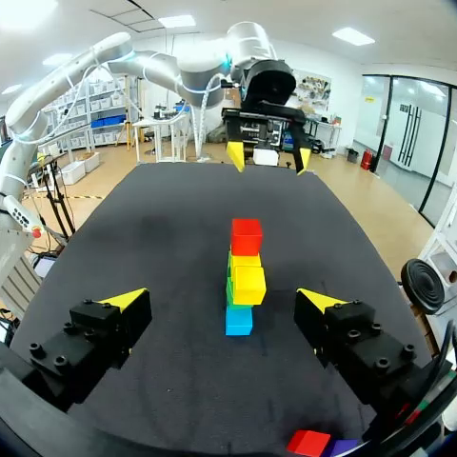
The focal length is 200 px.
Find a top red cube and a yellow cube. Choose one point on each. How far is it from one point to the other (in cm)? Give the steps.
Top red cube: pixel (246, 238), depth ≈ 20.8 cm
Yellow cube: pixel (249, 283), depth ≈ 19.2 cm
Offset in the image plane ≈ 4.3 cm
Depth offset = 20.8 - 19.2 = 1.6 cm
Distance = √(offset in the image plane² + depth offset²) = √(4.3² + 1.6²) = 4.6 cm
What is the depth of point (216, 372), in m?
0.183
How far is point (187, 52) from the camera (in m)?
0.298
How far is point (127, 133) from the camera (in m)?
3.521
